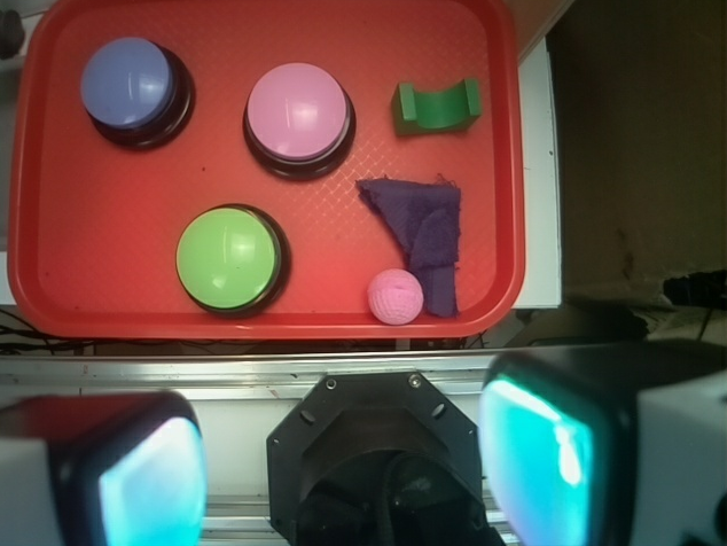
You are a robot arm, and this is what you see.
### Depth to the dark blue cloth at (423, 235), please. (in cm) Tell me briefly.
28.6 cm, roughly.

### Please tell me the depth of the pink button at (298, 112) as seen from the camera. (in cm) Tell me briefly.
Close to 26.4 cm.

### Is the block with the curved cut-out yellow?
No, the block with the curved cut-out is green.

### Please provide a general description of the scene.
The photo looks down on a tray holding several colourful objects, including round push buttons, a block, a piece of cloth and a ball. Below it, dark gripper hardware with two glowing fingertips is visible in front of a metal rail.

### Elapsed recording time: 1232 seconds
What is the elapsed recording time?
1232 seconds

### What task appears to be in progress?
Likely tabletop manipulation of small objects

